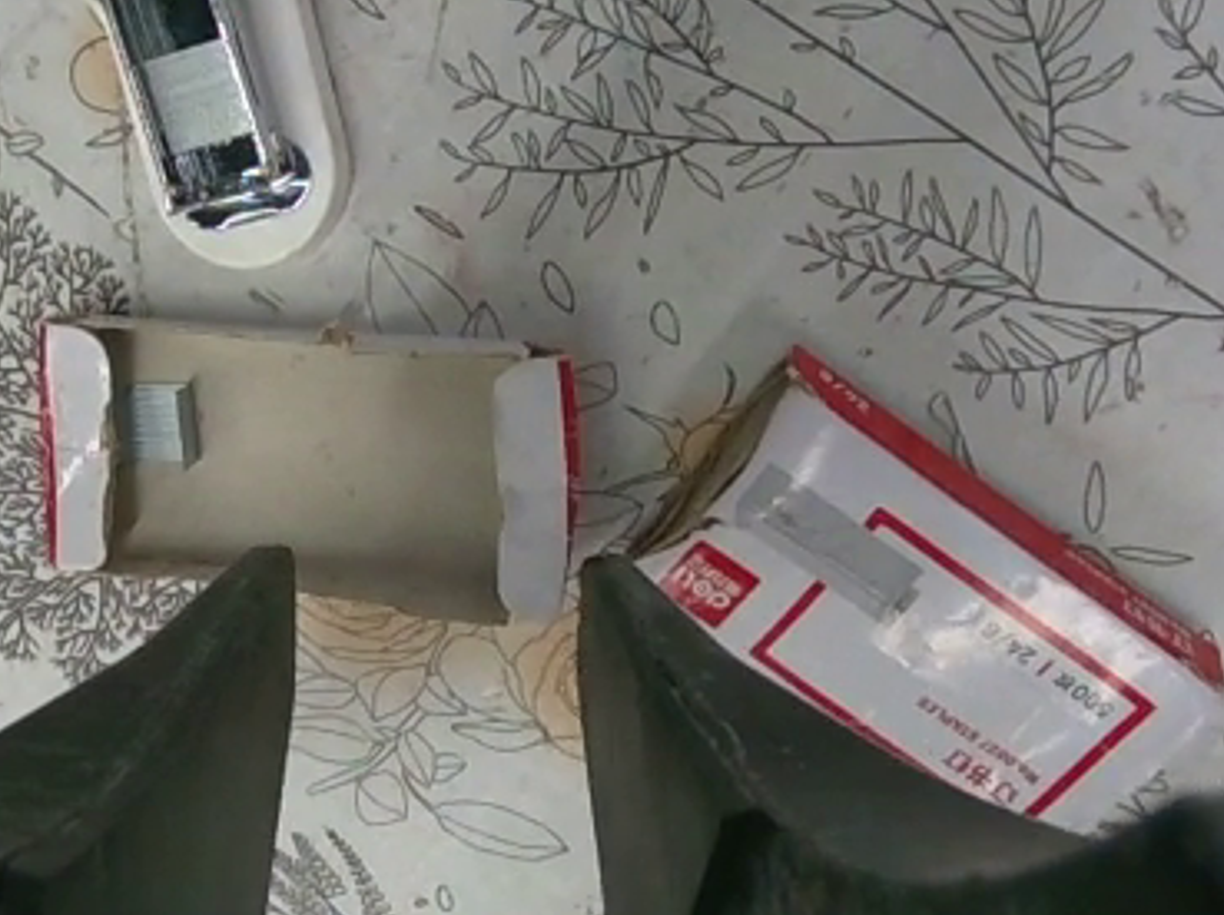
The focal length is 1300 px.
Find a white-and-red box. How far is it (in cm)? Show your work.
Position in the image: (850, 558)
Endpoints: (720, 468), (1153, 774)
Apparent size = √((1153 − 720)² + (774 − 468)²) = 530 px
Real size ≈ 6.7 cm
Distance from the camera = focal length × real size / apparent size = 1300 × 6.7 / 530 = 16.4 cm
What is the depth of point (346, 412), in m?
0.189
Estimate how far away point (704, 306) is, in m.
0.176
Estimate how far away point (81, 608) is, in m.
0.207
